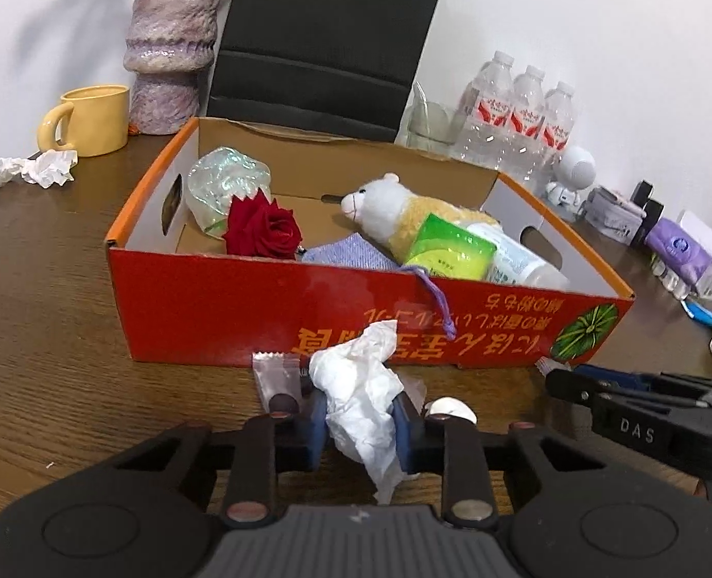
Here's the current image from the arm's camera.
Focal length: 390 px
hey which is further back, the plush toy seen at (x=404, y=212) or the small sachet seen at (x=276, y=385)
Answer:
the plush toy
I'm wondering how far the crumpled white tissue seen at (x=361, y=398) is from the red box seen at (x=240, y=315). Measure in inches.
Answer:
around 3 inches
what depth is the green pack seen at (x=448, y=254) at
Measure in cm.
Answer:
around 23 centimeters
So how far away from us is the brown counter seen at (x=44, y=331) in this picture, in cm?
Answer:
around 17 centimeters
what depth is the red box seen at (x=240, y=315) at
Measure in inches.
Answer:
around 7 inches
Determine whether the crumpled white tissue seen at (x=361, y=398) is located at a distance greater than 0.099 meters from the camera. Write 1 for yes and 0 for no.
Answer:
1
